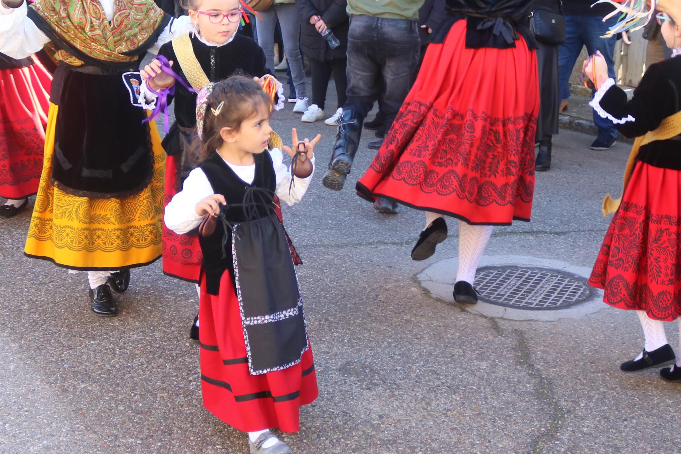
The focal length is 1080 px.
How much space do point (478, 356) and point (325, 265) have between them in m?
1.30

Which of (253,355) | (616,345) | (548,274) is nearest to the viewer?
(253,355)

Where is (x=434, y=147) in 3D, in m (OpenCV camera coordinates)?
(0.41, -0.35, 4.71)

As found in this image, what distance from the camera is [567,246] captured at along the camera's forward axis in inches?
222

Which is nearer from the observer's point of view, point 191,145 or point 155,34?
point 191,145

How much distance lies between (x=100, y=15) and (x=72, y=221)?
855 mm

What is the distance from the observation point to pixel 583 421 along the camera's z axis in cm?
369

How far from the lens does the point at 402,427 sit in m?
3.64

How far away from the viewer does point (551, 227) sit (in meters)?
5.99

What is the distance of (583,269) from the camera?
5.28 m

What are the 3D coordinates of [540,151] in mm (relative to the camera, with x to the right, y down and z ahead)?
(1363, -510, 7282)

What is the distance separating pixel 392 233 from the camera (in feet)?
19.3

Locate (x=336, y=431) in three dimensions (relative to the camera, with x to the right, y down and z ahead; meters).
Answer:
(-0.01, 0.69, 3.62)

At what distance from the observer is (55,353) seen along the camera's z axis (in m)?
4.25

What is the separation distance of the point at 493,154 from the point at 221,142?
1.67 metres

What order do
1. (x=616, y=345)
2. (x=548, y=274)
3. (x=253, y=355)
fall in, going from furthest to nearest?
1. (x=548, y=274)
2. (x=616, y=345)
3. (x=253, y=355)

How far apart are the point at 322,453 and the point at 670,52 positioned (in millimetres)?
1832

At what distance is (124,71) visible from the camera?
4465mm

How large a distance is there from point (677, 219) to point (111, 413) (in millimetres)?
2108

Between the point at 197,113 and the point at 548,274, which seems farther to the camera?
the point at 548,274

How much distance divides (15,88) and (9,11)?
1.93 meters

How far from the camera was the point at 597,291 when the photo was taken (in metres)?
4.99

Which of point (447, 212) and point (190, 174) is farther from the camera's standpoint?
point (447, 212)
